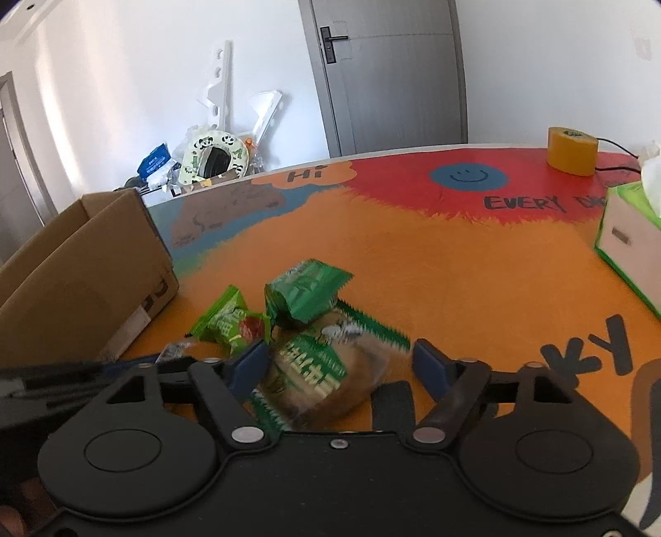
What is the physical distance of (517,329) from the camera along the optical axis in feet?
0.535

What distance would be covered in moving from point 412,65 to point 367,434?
1.933 meters

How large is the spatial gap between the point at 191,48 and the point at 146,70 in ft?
1.178

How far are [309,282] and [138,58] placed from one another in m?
2.230

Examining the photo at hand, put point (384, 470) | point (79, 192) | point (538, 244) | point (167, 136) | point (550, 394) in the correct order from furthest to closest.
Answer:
point (79, 192), point (167, 136), point (538, 244), point (550, 394), point (384, 470)

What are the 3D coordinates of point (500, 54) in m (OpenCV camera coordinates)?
(0.719, -0.973, 0.975)

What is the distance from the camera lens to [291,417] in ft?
0.429

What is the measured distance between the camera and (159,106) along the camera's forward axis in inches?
61.31

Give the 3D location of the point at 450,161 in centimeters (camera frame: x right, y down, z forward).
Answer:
(15.2, -15.2, 38.4)

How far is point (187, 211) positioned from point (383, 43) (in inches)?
64.51

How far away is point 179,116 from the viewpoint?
5.296ft

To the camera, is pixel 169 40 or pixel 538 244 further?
pixel 169 40

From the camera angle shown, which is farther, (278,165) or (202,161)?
(278,165)

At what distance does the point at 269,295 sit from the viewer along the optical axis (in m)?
0.183

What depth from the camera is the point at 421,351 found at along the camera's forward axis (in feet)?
0.390

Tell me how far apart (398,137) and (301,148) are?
0.608 meters

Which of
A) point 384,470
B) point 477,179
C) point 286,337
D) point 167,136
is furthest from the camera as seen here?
point 167,136

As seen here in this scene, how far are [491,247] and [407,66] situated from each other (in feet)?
5.729

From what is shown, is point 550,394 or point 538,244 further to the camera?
point 538,244

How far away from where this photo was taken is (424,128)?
1724 millimetres

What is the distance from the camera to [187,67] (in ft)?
4.655

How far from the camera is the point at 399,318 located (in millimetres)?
191

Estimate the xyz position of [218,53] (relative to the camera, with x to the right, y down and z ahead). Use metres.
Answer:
(-0.717, -1.303, 1.389)
